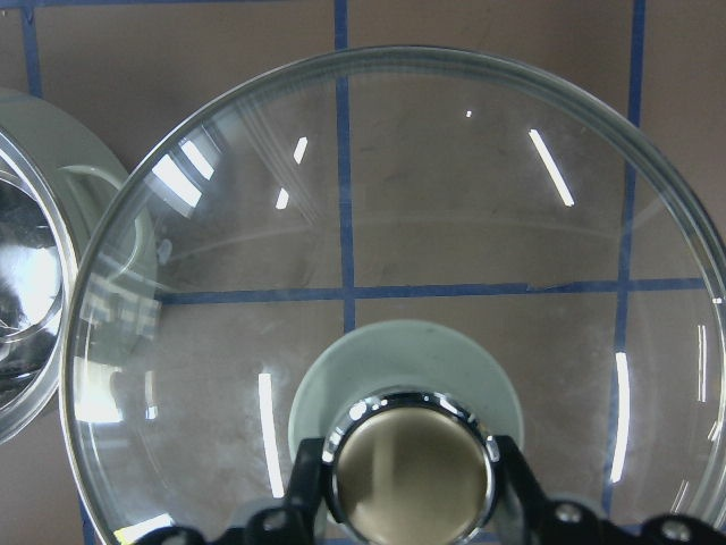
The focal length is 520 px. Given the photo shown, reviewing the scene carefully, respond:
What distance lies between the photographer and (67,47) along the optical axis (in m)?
0.405

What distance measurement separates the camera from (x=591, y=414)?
1.357 feet

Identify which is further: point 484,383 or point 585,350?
point 585,350

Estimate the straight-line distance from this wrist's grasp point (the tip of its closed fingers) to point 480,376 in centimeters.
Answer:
3.6

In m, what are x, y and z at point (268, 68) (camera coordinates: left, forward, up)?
(0.080, 0.412, 0.157)

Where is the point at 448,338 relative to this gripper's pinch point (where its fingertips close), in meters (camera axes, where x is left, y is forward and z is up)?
(-0.014, 0.003, 0.038)

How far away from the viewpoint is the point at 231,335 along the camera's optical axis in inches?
14.70

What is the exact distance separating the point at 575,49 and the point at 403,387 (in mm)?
375

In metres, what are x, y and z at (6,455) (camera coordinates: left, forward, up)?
(0.323, 0.462, -0.166)

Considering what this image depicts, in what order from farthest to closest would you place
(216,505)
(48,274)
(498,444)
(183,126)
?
(48,274) → (216,505) → (183,126) → (498,444)

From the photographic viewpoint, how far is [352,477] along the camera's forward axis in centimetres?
13.6

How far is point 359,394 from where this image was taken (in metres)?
0.156

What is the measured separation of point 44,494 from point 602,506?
48.1 cm

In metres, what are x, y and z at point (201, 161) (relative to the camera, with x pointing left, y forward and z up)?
(0.066, 0.206, 0.042)

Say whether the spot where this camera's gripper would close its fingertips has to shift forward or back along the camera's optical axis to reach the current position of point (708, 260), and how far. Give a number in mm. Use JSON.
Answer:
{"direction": "forward", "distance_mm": 26}

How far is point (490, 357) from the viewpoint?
6.39 inches

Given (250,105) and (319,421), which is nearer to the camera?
(319,421)

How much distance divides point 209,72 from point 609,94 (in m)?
0.320

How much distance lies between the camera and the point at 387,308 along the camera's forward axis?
44.6 centimetres

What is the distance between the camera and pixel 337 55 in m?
0.184

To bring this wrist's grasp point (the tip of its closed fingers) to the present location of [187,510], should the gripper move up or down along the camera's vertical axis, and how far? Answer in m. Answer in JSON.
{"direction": "down", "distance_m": 0.042}

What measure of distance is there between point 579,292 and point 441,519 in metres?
0.337

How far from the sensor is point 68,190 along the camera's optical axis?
0.304 m

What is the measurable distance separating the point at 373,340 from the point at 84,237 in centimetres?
22.8

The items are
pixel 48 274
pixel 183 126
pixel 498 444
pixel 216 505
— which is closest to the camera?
pixel 498 444

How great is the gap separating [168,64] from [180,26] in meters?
0.030
